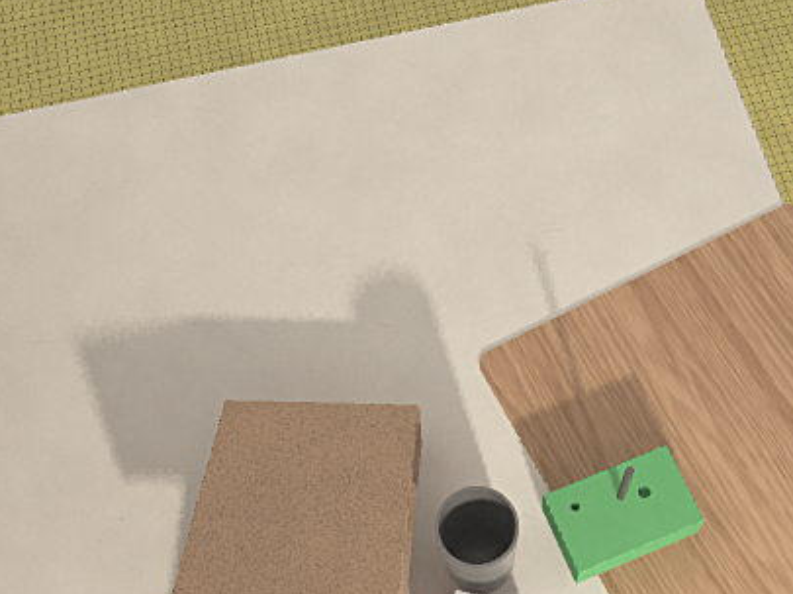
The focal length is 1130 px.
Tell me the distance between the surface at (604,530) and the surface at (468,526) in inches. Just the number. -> 3.5
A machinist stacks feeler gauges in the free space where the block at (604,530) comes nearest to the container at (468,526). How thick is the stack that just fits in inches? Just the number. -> 1.1
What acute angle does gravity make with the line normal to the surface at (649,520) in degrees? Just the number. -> 0
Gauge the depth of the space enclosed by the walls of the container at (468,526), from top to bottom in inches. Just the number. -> 3.3
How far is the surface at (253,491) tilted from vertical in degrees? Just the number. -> 67
